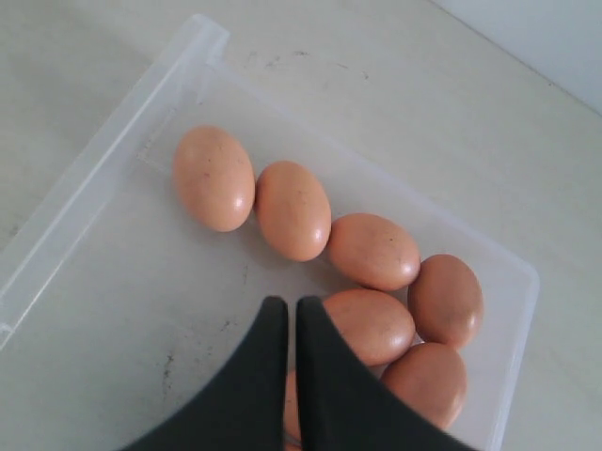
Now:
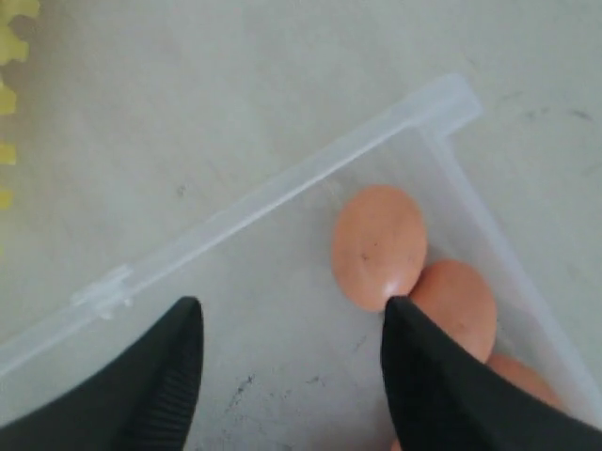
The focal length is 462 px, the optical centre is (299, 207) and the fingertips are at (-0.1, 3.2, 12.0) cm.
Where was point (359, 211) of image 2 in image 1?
[186, 147]
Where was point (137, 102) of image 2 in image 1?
out of view
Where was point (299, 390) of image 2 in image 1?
[218, 341]
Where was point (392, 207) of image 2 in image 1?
[208, 132]
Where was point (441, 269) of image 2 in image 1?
[267, 170]
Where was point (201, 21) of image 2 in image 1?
out of view
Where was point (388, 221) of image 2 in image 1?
[210, 141]
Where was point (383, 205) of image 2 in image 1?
[200, 135]
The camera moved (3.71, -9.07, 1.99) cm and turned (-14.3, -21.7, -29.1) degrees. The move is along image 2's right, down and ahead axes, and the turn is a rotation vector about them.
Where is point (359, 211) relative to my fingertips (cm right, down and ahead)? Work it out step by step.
In image 1: (186, 147)
Lens distortion: small
Without the rotation = (186, 147) rotated by (14.3, 21.7, 29.1) degrees = (433, 21)
Parallax in y = 21 - 211 = -190 px
Pixels from centre = 21 - 207 = -186 px
Depth = (focal length * move down - pixels from centre * move ahead) / parallax = (462 * (-9.07) - (-186) * 1.99) / (-190) = (-4190.34 - (-370.14)) / (-190) = -3820.2 / (-190) = 20.1 cm
Right of the camera = (x - centre x) * depth / focal length = (359 - 299) * 20.1 / 462 = 2.6 cm
Down from the camera = (y - centre y) * depth / focal length = (211 - 207) * 20.1 / 462 = 0.2 cm
From the fingertips = (right, down, depth) - fingertips = (2.6, 0.2, 20.1) - (-0.1, 3.2, 12.0) = (2.7, -3.0, 8.1) cm
Between the fingers? no
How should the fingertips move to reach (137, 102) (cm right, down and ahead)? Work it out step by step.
In image 1: out of view, so can't triangulate
Depth by eye ~ 24.1 cm
Right of the camera = (x - centre x) * depth / focal length = (137 - 299) * 24.1 / 462 = -8.5 cm
Down from the camera = (y - centre y) * depth / focal length = (102 - 207) * 24.1 / 462 = -5.5 cm
From the fingertips = (right, down, depth) - fingertips = (-8.5, -5.5, 24.1) - (-0.1, 3.2, 12.0) = (-8.4, -8.7, 12.1) cm
Between the fingers? no
